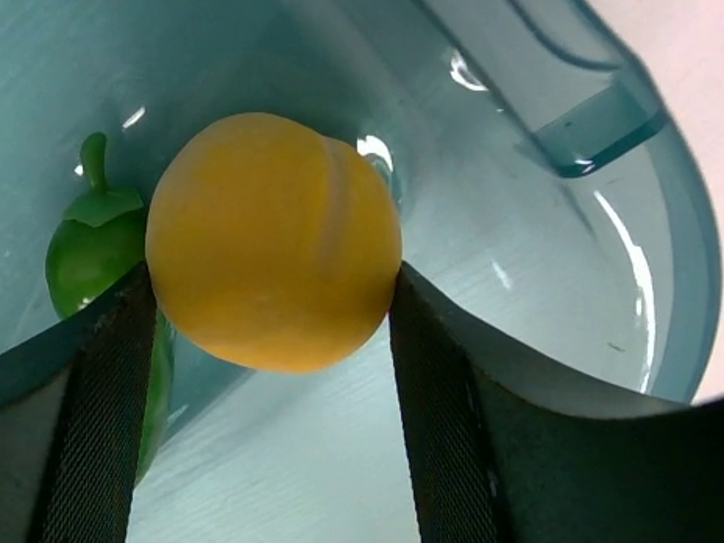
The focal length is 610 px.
[INFO] slim green chili position in the image: column 97, row 253
[INFO] teal tray (x, y): column 590, row 117
[INFO] small yellow fruit (x, y): column 272, row 239
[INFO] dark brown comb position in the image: can't see any dark brown comb
